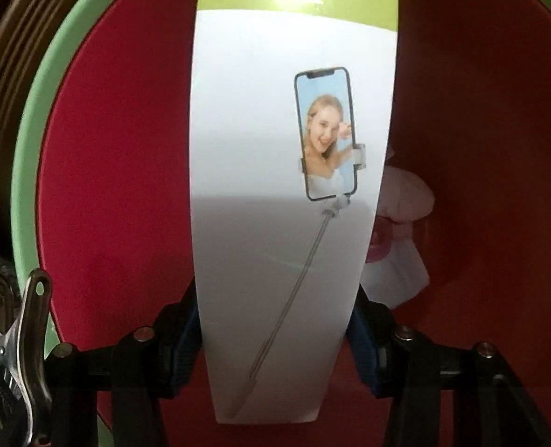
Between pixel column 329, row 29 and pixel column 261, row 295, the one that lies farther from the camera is pixel column 261, row 295.
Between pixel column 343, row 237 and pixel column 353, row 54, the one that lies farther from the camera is pixel column 343, row 237.
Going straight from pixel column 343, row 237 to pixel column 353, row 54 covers 0.053 m.
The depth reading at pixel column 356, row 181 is 0.079 m.
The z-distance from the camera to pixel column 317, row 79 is 0.066 m.
